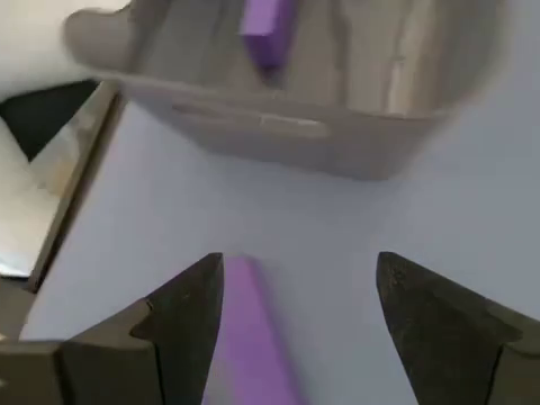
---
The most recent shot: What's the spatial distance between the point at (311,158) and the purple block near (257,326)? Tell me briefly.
The distance is about 2.9 inches.
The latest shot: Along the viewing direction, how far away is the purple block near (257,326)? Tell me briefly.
5.8 inches or so.
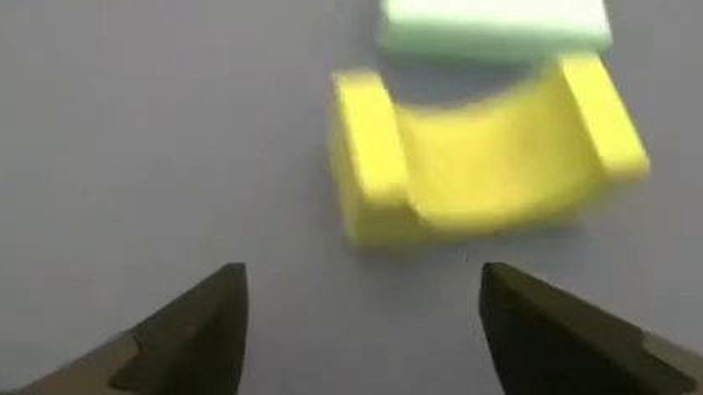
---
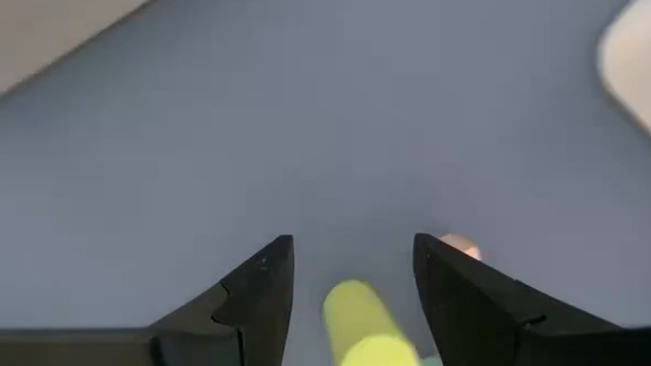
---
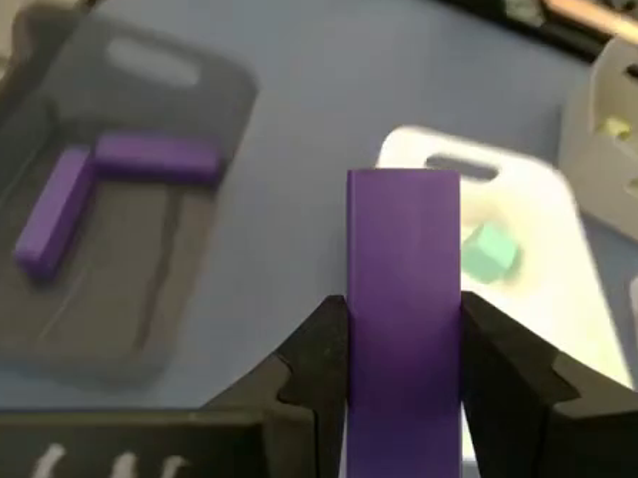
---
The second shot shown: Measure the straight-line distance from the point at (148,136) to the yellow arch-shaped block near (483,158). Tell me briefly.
~3.2 inches
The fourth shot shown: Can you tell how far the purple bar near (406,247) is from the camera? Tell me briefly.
Looks like 3.6 inches.
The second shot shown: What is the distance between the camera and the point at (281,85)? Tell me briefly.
I'd say 5.6 inches.
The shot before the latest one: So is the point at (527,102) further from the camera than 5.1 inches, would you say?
yes
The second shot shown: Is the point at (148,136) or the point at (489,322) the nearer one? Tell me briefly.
Looks like the point at (489,322).
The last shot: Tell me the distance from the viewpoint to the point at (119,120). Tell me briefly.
12.8 inches from the camera.
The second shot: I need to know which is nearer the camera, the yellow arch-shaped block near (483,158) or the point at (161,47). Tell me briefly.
That would be the yellow arch-shaped block near (483,158).
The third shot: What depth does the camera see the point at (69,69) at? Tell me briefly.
Estimated at 6.7 inches.
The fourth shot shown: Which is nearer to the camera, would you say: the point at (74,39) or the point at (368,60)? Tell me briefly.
That would be the point at (74,39).
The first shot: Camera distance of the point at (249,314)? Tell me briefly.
It's 5.9 inches away.
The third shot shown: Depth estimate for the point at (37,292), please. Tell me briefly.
The depth is 7.0 inches.
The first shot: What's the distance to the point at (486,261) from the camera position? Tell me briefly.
5.9 inches, roughly.
